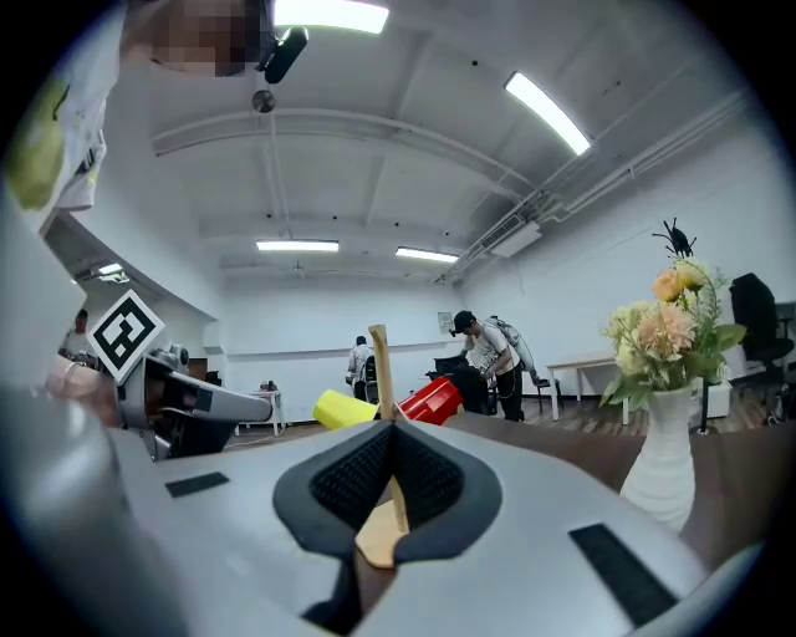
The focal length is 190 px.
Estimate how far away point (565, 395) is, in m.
2.340
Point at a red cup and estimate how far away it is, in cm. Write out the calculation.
Position in the image: (430, 401)
Edges: (421, 389), (444, 421)
Size in pixels = √((444 - 421)² + (421 - 389)²) = 39 px
Physical size ≈ 5.5 cm
Depth = focal length × physical size / size in pixels = 190 × 5.5 / 39 = 26.8 cm
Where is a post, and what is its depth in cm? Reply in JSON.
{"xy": [381, 373], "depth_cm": 25.2}
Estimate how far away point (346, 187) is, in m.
2.244
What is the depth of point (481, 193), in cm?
247.1
